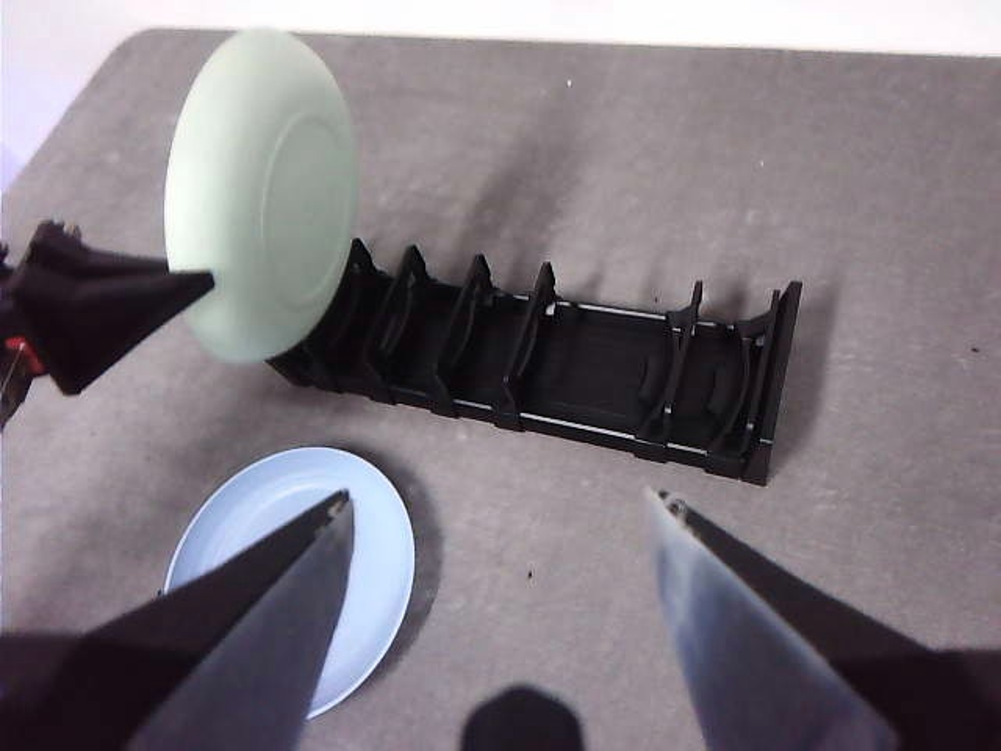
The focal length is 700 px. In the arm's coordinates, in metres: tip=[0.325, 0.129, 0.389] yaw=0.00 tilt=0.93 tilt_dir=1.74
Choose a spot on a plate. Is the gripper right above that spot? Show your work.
Plate: at (261, 168)
Going straight down, the gripper lands at: (638, 713)
Offset right in the picture ≈ -0.171 m
Offset up in the picture ≈ 0.255 m
Picture right, in the arm's axes = (cos(yaw), sin(yaw)) = (cos(0.00), sin(0.00)) = (1.000, 0.000)
Picture up, in the arm's axes = (-sin(yaw), cos(yaw)) = (0.000, 1.000)
Move = offset right * picture right + offset up * picture up = -0.171 * (1.000, 0.000) + 0.255 * (0.000, 1.000) = (-0.171, 0.255) m
Target = tip + move = (0.325, 0.129) + (-0.171, 0.255) = (0.154, 0.384) m
Length of the move = sqrt((-0.171)^2 + 0.255^2) = 0.307 m
Lined up (within 0.02 m)? 0.307 >= 0.02, so no
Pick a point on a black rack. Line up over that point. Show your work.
Black rack: at (713, 406)
Going straight down, the gripper lands at: (638, 713)
Offset right in the picture ≈ 0.073 m
Offset up in the picture ≈ 0.196 m
Picture right, in the arm's axes = (cos(yaw), sin(yaw)) = (cos(0.00), sin(0.00)) = (1.000, 0.000)
Picture up, in the arm's axes = (-sin(yaw), cos(yaw)) = (0.000, 1.000)
Move = offset right * picture right + offset up * picture up = 0.073 * (1.000, 0.000) + 0.196 * (0.000, 1.000) = (0.073, 0.196) m
Target = tip + move = (0.325, 0.129) + (0.073, 0.196) = (0.398, 0.325) m
Length of the move = sqrt(0.073^2 + 0.196^2) = 0.209 m
Already lined up (within 0.02 m)? 0.209 >= 0.02, so no
